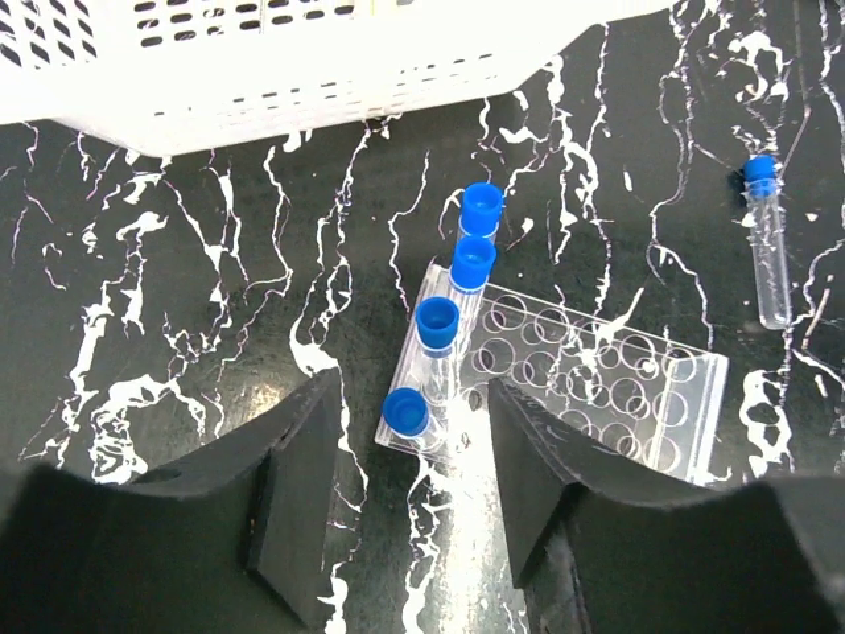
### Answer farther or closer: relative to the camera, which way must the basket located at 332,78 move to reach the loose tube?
farther

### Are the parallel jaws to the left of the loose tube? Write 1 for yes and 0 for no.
1

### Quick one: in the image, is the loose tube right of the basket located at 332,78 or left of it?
right

